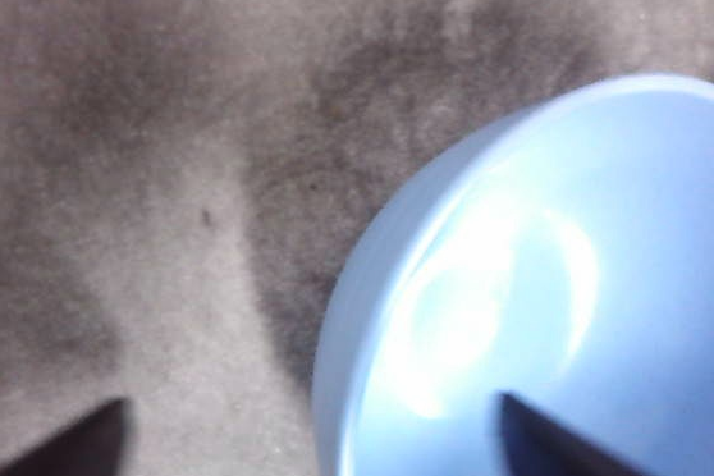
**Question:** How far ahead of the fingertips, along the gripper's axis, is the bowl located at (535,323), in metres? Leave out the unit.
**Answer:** 0.055

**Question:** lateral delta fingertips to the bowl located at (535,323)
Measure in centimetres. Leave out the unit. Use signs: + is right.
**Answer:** +6.6

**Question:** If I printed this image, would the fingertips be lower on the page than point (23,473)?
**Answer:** no

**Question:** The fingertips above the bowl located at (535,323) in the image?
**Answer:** no

